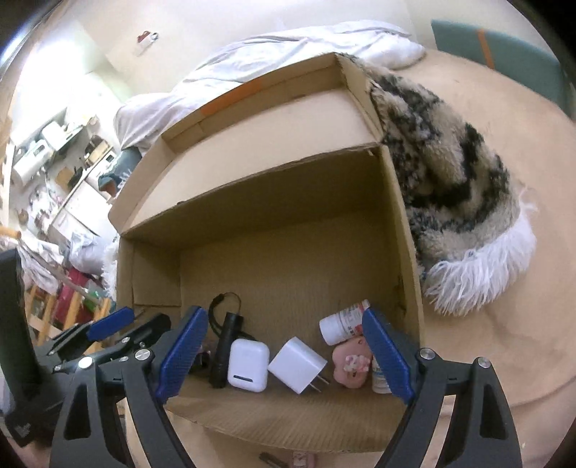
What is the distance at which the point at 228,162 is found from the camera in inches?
6.77

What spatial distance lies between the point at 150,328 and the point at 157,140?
0.950ft

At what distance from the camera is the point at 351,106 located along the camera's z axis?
0.508 ft

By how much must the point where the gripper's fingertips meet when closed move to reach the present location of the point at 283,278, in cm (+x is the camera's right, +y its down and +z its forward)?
(-0.4, -0.7, 9.9)

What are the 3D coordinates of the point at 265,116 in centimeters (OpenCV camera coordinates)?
(-2.4, -15.1, 21.9)

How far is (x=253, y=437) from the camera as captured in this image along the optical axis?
0.112 m

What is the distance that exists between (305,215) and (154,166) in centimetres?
24.2

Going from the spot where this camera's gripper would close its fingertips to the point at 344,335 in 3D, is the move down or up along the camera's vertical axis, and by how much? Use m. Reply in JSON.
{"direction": "down", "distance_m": 0.036}

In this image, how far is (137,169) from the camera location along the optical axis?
0.242 metres

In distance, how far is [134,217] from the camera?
0.211 meters

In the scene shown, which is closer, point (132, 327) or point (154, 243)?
point (132, 327)

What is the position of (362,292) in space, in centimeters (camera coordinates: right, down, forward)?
(7.0, 4.0, 19.4)

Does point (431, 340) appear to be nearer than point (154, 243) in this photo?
Yes

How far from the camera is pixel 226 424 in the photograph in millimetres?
127

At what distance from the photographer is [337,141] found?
0.125 metres

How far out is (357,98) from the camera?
6.07 inches

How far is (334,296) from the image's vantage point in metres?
0.204

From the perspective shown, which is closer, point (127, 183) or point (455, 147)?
point (455, 147)

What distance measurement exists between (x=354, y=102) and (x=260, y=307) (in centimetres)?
22.5

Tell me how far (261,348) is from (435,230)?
204 millimetres

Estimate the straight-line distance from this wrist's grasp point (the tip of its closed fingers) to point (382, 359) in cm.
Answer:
6.3

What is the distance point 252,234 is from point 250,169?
0.114m

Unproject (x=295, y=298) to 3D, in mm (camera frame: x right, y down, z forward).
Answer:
(9, 49, 218)

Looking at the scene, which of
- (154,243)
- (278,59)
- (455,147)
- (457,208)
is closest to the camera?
(455,147)

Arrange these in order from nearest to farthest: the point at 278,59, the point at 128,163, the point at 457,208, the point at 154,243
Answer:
the point at 457,208 → the point at 154,243 → the point at 128,163 → the point at 278,59

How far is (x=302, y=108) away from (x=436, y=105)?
0.139m

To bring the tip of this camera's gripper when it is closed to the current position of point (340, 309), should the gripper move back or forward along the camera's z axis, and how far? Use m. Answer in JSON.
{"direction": "forward", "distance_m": 0.070}
